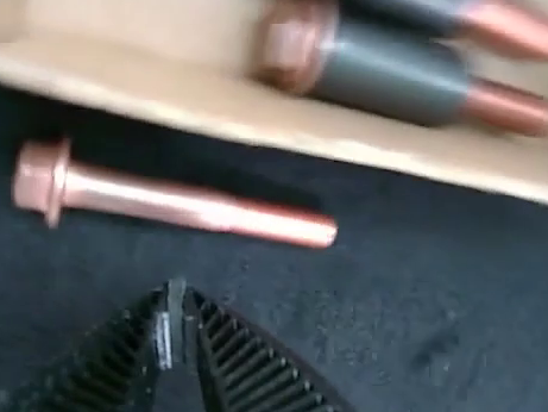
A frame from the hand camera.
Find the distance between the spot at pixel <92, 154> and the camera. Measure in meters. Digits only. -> 0.130
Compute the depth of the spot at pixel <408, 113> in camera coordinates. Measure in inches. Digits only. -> 5.3
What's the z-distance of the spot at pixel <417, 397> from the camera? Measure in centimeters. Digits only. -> 17.4
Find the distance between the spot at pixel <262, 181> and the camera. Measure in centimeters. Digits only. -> 14.2
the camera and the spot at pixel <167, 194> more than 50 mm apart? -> yes
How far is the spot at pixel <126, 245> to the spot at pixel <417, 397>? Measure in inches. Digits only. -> 4.1
